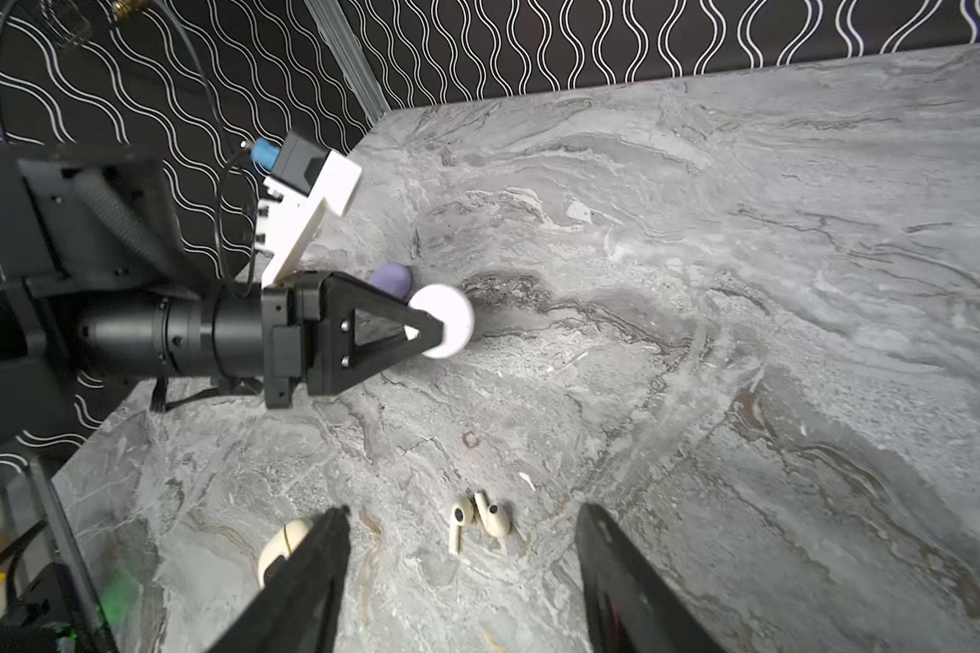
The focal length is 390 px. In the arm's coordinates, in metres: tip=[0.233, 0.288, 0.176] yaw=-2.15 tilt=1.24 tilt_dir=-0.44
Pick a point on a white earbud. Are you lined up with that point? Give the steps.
White earbud: pixel (461, 515)
Where the gripper would land if lowered vertically: (574, 615)
Offset right in the image ≈ -0.063 m
Offset up in the image ≈ 0.052 m
Image right, in the arm's axes = (cos(yaw), sin(yaw)) = (cos(-2.15), sin(-2.15)) = (-0.547, -0.837)
Image up, in the arm's axes = (-sin(yaw), cos(yaw)) = (0.837, -0.547)
Move = offset right × image right + offset up × image up = -0.063 × (-0.547, -0.837) + 0.052 × (0.837, -0.547) = (0.078, 0.024) m
Goal = tip + move = (0.233, 0.288) + (0.078, 0.024) = (0.311, 0.312) m
Length of the move = √(0.078² + 0.024²) = 0.082 m
Lined up (within 0.02 m)? 0.082 ≥ 0.02, so no
